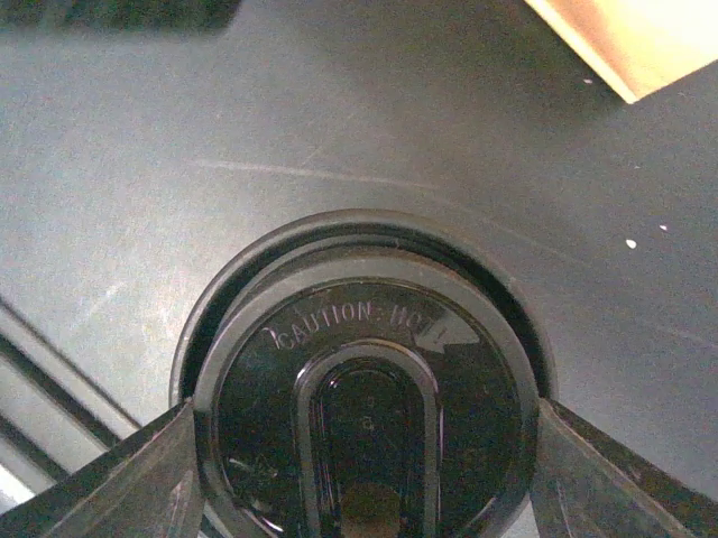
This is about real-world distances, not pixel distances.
What's the length of the vector from the spot at (412, 50) to the spot at (410, 317)? Answer in a sentence. The distance separating the spot at (412, 50) and the spot at (410, 317) is roughly 16.2 centimeters.
Depth of the spot at (410, 317) from the viewer? Answer in a sentence. The camera's distance to the spot at (410, 317) comes out to 9.0 centimeters.
What's the distance to the spot at (513, 436) from the camera position? Answer in a sentence. Along the camera's viewing axis, the spot at (513, 436) is 9.3 centimeters out.
If I'm looking through this camera, how far away is the spot at (580, 465)? Answer in a sentence. By my estimate, the spot at (580, 465) is 7.4 centimeters from the camera.
Does the spot at (259, 266) or the spot at (654, 460) sit farther from the camera? Answer in a sentence. As for the spot at (259, 266) and the spot at (654, 460), the farther away is the spot at (654, 460).
Depth to the spot at (364, 517), please. Answer in a sentence. Along the camera's viewing axis, the spot at (364, 517) is 9.2 centimeters out.
Estimate the real-world distance between the spot at (580, 465) and the spot at (259, 266). Answer in a sentence. A string stretched from the spot at (580, 465) to the spot at (259, 266) would measure 7.5 centimeters.
Less than 30 centimeters between the lens and the spot at (412, 50)? Yes or no? yes
